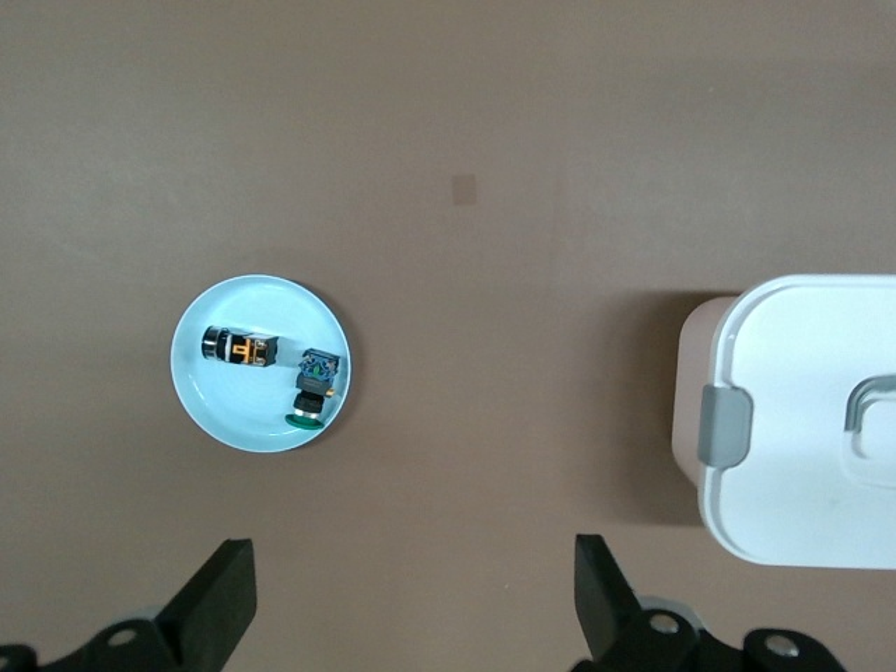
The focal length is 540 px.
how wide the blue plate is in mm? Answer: roughly 187 mm
